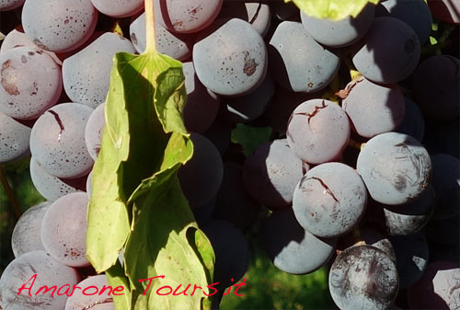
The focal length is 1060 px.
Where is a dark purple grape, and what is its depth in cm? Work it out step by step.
Position in the image: (231, 59)
Edge pixels: (206, 86), (257, 31)
Size in the image = √((257 - 206)² + (86 - 31)²) = 75 px
Physical size ≈ 1.7 cm
Distance from the camera = focal length × physical size / size in the image = 1060 × 1.7 / 75 = 24.0 cm
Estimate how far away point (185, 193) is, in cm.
23.8
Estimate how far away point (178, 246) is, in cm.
23.0
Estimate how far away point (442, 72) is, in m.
0.271
